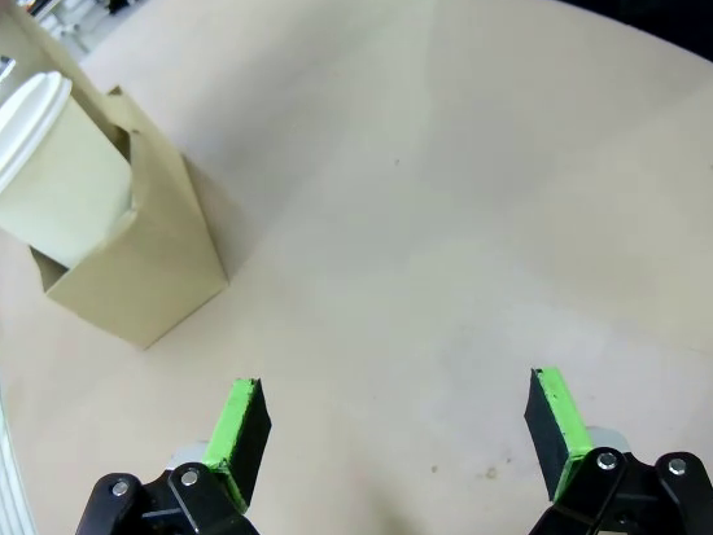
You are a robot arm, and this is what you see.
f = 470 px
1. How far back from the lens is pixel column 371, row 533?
The range from the camera to pixel column 371, row 533 is 0.200 meters.
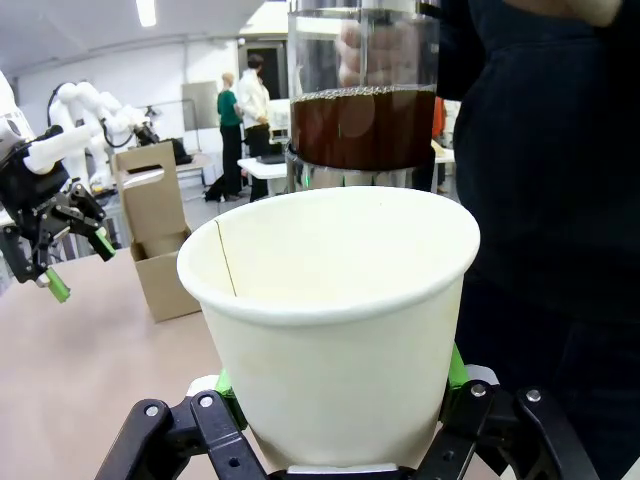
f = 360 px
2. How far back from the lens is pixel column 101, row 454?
The range from the camera to pixel column 101, row 454 is 0.244 meters.
